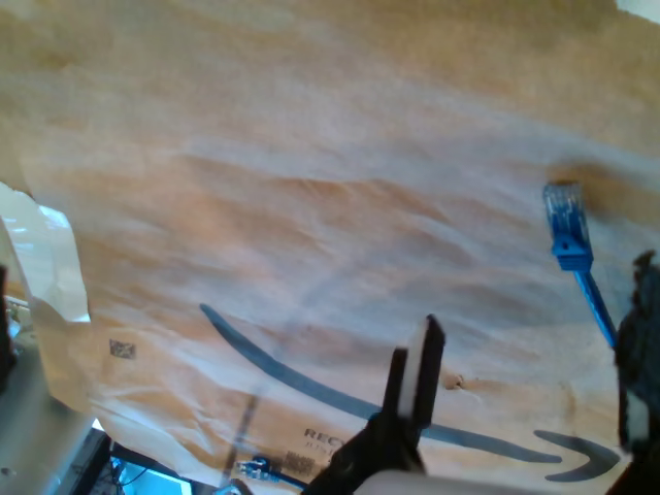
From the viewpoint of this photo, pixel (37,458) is 566 millimeters away.
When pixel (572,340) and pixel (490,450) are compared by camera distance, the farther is pixel (490,450).
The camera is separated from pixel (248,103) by 230 millimeters.
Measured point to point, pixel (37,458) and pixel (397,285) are 425 millimeters apart.
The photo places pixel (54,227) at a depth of 359 millimeters.
